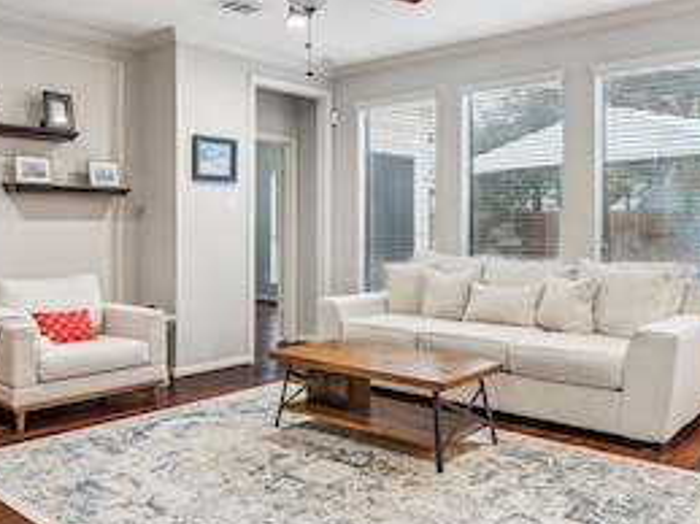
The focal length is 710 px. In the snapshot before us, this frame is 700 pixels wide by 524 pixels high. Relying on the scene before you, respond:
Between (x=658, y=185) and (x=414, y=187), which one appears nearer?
(x=658, y=185)

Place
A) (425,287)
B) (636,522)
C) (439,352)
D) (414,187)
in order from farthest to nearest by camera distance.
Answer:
(414,187), (425,287), (439,352), (636,522)

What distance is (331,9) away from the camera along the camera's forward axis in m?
4.69

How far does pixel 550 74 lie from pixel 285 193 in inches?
111

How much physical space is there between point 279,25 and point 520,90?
1.91m

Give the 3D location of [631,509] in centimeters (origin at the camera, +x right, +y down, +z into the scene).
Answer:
(114, 99, 292)

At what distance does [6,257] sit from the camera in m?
4.83

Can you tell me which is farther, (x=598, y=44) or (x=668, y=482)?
(x=598, y=44)

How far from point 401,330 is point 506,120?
2.00 metres

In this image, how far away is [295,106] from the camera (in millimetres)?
6882

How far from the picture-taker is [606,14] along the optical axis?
15.7 ft

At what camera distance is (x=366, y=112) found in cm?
639

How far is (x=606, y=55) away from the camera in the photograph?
4.87 m

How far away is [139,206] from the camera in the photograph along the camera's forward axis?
219 inches

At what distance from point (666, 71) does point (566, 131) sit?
76 centimetres

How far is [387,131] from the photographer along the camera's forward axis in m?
6.33

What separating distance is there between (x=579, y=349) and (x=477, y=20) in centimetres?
248

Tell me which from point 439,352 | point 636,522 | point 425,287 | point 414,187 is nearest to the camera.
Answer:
point 636,522

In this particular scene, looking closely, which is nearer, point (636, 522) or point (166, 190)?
point (636, 522)

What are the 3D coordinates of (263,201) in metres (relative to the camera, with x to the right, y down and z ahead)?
(-1.15, -0.85, 9.42)

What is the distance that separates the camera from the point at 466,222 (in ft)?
18.9

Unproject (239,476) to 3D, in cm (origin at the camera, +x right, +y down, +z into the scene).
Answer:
(-50, 96, 326)

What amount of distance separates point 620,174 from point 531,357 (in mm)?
1691
